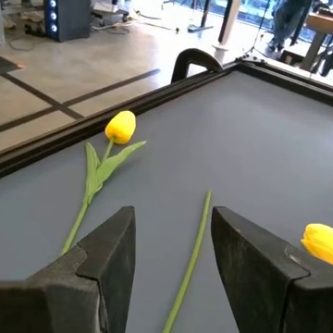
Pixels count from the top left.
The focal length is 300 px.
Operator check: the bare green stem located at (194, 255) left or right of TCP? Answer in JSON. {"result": "right"}
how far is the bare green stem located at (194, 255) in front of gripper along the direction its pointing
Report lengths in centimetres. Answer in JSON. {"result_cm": 13.2}
